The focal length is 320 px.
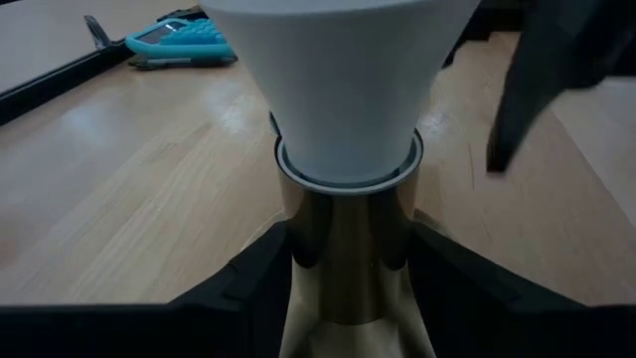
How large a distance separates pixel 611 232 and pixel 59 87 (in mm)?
496

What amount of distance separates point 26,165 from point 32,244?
103 mm

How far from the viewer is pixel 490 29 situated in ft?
0.45

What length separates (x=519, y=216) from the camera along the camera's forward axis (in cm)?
16.4

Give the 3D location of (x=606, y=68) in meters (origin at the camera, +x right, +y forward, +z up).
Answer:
(0.100, 0.112, 0.040)

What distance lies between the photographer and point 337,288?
9.9cm

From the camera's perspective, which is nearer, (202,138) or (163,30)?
(202,138)

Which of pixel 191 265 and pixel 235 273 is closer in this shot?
pixel 235 273

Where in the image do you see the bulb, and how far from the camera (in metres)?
[342,89], 0.056 metres

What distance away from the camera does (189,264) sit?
16.0 cm

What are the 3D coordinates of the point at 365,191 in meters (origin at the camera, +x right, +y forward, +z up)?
(0.010, 0.074, -0.002)

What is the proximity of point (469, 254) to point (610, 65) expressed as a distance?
0.09 meters

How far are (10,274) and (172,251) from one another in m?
0.08

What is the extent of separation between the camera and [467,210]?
6.70 inches

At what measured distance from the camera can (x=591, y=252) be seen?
144 millimetres

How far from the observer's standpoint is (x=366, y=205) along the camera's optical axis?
0.08m

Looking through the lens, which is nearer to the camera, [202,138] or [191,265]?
[191,265]

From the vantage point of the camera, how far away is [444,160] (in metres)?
0.21
